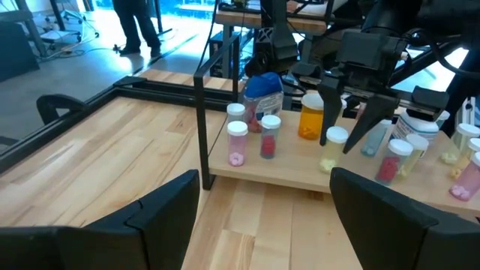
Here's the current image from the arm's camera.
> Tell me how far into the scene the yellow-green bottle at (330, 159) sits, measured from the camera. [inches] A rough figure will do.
13
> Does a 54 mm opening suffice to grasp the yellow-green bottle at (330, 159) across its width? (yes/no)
yes
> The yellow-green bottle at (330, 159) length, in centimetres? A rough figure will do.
7
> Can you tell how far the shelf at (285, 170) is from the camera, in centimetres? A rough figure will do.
34
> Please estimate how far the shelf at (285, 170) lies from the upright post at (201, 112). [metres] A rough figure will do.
0.14
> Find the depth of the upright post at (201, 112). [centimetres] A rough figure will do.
29
